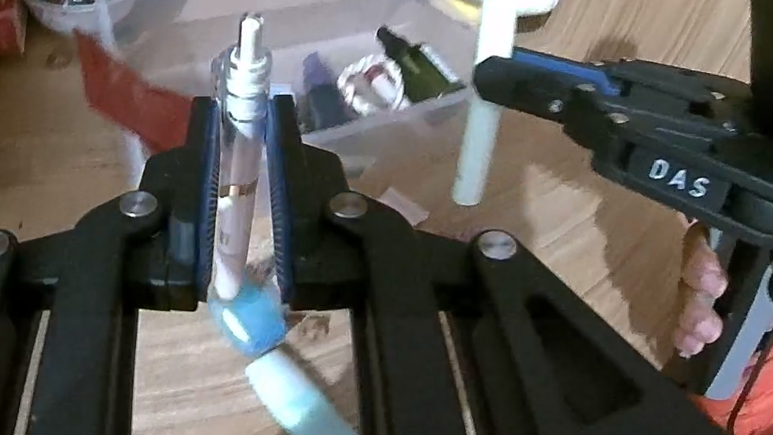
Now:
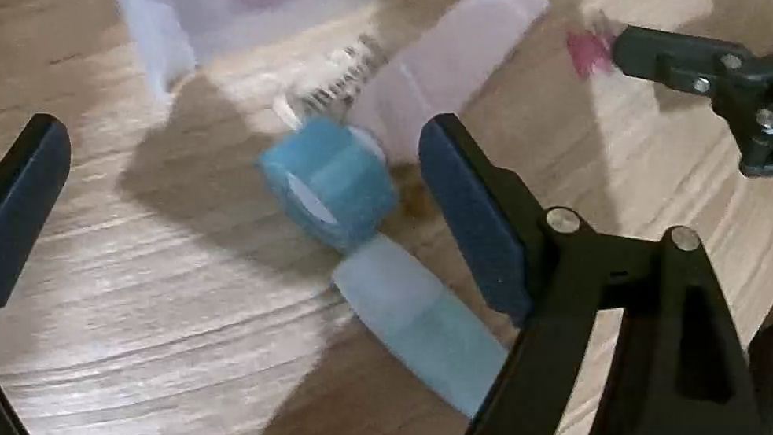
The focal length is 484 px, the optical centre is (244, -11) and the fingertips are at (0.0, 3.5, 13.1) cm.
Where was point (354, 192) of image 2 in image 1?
[262, 324]
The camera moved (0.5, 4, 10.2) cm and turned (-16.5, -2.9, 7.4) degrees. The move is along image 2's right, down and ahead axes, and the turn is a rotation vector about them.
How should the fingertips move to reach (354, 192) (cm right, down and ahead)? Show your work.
Match in image 1: (262, 324)
Lens distortion: too large to triangulate
Estimated depth ≈ 11.2 cm
Right of the camera ≈ 2.7 cm
Down from the camera ≈ 5.1 cm
Offset = (right, down, depth) - fingertips = (2.7, 5.1, 11.2) - (0.0, 3.5, 13.1) = (2.7, 1.6, -1.9) cm
Would the fingertips close on that exact spot? maybe
